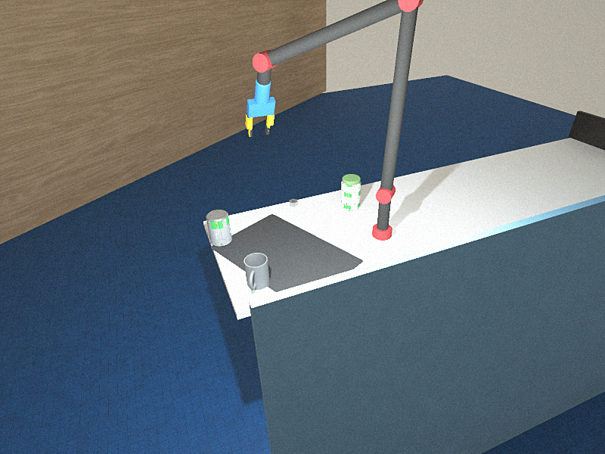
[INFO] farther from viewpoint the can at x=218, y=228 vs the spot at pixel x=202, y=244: The spot at pixel x=202, y=244
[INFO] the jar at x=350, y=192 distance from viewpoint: 1.5 m
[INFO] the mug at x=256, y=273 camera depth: 1.1 m
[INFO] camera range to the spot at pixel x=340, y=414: 1.0 m
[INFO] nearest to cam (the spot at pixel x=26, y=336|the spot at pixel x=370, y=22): The spot at pixel x=370, y=22
